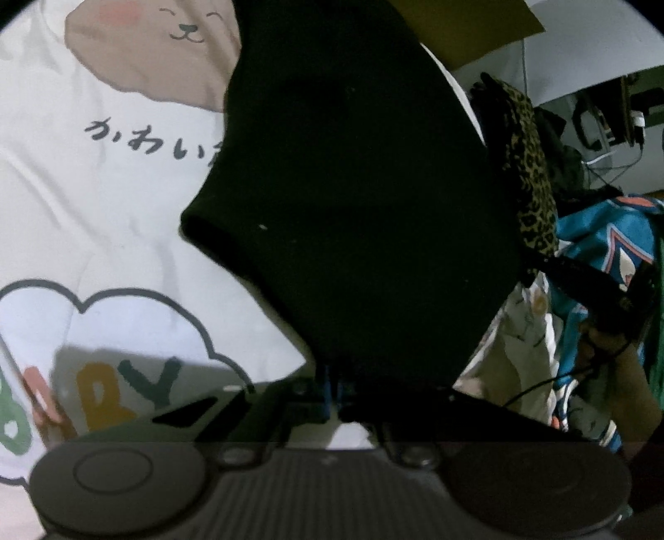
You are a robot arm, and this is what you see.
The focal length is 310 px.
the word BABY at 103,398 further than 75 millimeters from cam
yes
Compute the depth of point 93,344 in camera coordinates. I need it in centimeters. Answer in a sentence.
Seen from the camera, point 93,344 lies at a depth of 10.2 centimeters.
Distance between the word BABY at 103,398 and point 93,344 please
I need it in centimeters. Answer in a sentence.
distance from the word BABY at 103,398 to point 93,344 is roughly 2.4 centimeters
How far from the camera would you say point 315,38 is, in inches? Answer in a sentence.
The distance from the camera to point 315,38 is 7.4 inches.
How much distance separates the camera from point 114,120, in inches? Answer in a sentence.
The camera sees point 114,120 at a depth of 4.5 inches.
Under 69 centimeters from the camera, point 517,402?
yes
